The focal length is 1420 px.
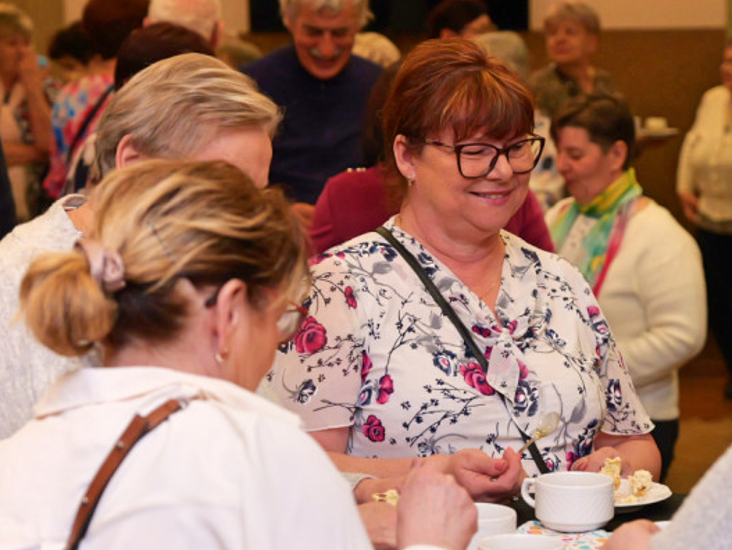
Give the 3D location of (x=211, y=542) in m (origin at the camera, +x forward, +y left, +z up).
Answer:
(1.30, 0.14, -0.24)

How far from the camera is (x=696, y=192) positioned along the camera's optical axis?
24.5 feet

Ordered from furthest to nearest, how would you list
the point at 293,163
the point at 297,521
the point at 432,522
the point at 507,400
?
the point at 293,163, the point at 507,400, the point at 432,522, the point at 297,521

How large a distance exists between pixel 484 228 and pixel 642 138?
441cm

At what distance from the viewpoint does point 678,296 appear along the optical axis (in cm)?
367

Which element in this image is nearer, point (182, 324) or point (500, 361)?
point (182, 324)

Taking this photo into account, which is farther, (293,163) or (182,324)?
(293,163)

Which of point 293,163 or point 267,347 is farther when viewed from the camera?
point 293,163

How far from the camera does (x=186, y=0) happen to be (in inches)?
174

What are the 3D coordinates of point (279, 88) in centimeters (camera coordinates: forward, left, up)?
(434, 26, 57)

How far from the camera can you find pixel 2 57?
6169 mm

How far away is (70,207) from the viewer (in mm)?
2081

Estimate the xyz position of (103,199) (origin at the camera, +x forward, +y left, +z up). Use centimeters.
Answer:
(145, 26, 8)

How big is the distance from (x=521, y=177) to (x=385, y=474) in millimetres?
567

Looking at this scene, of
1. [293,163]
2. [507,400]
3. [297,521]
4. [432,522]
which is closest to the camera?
[297,521]

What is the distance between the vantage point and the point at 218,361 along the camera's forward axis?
145cm

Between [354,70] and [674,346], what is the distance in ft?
4.59

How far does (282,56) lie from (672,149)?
13.9 ft

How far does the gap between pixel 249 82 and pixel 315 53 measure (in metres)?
2.16

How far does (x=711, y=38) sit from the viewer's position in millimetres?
7927

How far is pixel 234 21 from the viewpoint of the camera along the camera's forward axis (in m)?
8.08

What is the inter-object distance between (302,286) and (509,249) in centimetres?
109

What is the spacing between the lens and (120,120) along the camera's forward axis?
2080mm
